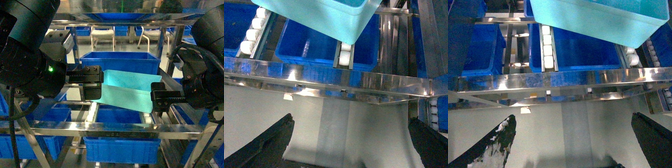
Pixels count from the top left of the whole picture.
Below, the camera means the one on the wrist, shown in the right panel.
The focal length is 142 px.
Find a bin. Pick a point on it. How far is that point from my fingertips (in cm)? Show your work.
Where the fingertips would meet: pixel (575, 118), depth ≈ 10.0 cm
Bin: pixel (598, 17), depth ≈ 32.9 cm
Forward = object depth - fingertip depth = 32.9 - 10.0 = 22.9 cm
Right of the fingertips ≈ 7.5 cm
Down from the fingertips ≈ -18.4 cm
Straight-line distance = sqrt(forward^2 + right^2 + down^2) = sqrt(22.9^2 + 7.5^2 + (-18.4)^2) = 30.3 cm
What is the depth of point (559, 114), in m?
1.01
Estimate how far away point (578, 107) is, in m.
1.02
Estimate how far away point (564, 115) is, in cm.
100.4
